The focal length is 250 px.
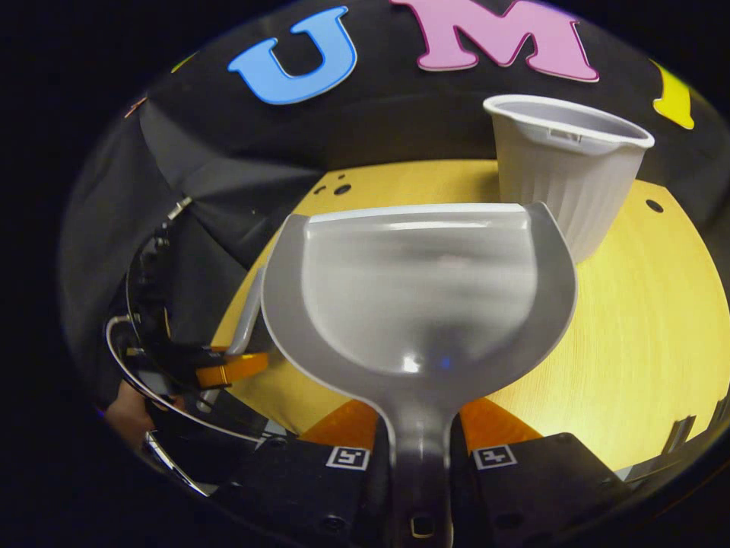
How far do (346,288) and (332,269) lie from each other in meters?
0.022

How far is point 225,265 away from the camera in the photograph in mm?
778

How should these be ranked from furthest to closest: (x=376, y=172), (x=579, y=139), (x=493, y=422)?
(x=376, y=172) > (x=579, y=139) > (x=493, y=422)

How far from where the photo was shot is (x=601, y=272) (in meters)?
0.192

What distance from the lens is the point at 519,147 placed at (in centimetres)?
17.0

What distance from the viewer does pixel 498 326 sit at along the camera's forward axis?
0.138 m

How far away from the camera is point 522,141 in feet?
0.526

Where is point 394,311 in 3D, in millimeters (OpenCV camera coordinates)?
(20, 30, 167)

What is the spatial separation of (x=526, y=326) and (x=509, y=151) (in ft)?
0.671

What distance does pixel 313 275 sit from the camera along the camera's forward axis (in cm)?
19.4

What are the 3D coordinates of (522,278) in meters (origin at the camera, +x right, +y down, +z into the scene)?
(0.108, 0.003, 0.144)

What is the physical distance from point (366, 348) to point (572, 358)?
0.672ft

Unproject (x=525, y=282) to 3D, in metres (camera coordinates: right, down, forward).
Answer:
(0.110, 0.006, 0.141)

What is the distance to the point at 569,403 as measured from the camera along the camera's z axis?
13.7 centimetres

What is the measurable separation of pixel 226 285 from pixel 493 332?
2.871 feet

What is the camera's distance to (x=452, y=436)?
0.248 ft

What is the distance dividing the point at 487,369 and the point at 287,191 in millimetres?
789

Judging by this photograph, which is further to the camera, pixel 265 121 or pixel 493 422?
pixel 265 121

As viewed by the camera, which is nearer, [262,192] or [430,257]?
[430,257]

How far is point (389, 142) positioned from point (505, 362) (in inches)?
23.14

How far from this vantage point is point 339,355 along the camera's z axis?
15.8 cm

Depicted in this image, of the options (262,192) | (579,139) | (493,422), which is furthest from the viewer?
(262,192)

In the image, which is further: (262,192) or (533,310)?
(262,192)
